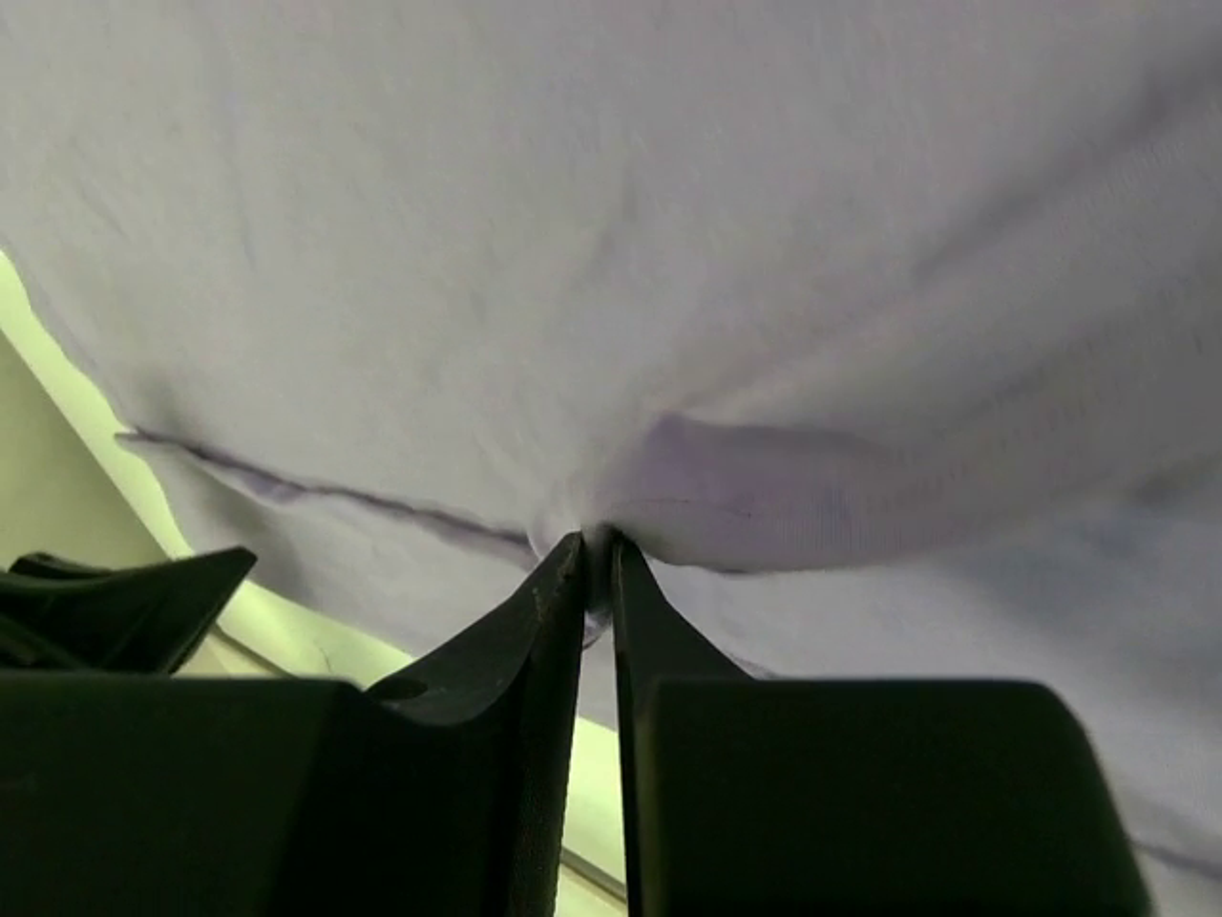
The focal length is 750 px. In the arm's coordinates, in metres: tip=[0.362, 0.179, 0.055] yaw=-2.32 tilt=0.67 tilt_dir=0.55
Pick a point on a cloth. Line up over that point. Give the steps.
Cloth: pixel (825, 295)
Spot straight below the gripper: (703, 451)
Gap right in the image: about 0.022 m
Gap up in the image: about 0.047 m
Image right, in the arm's axes = (cos(yaw), sin(yaw)) = (cos(-2.32), sin(-2.32)) = (-0.681, -0.732)
Image up, in the arm's axes = (-sin(yaw), cos(yaw)) = (0.732, -0.681)
Move = gap right * image right + gap up * image up = 0.022 * (-0.681, -0.732) + 0.047 * (0.732, -0.681) = (0.019, -0.048) m
Target = tip + move = (0.362, 0.179) + (0.019, -0.048) = (0.381, 0.131) m
Length of the move = sqrt(0.019^2 + (-0.048)^2) = 0.052 m
Lined up before the move (within 0.02 m)? 0.052 >= 0.02, so no
